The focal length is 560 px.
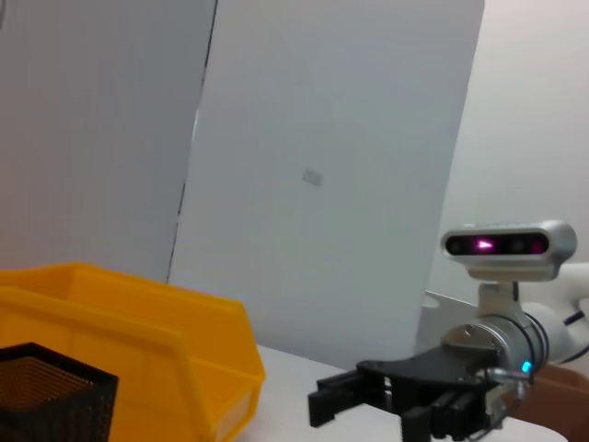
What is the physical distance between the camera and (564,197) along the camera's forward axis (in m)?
1.984

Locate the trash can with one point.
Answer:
(139, 342)

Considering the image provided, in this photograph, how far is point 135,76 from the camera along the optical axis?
27.84 inches

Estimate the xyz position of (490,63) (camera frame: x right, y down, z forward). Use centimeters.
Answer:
(70.4, -56.1, 197.8)

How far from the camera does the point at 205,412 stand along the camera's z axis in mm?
400

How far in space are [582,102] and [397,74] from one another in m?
1.390

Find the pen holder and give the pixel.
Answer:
(55, 397)

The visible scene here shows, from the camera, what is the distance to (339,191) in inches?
34.73

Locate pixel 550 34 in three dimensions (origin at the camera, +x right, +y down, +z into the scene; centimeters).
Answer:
(90.4, -65.2, 195.2)

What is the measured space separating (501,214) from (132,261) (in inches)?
61.20

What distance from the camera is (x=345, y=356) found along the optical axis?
888mm

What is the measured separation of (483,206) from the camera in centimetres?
200.4

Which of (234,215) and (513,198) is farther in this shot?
(513,198)

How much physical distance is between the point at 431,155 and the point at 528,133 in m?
1.288

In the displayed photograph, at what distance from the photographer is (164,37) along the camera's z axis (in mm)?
754

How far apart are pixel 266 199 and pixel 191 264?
0.160 metres

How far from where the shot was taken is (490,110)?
198.7 cm

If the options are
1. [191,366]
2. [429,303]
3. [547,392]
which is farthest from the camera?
[547,392]

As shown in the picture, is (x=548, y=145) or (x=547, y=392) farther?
(x=547, y=392)
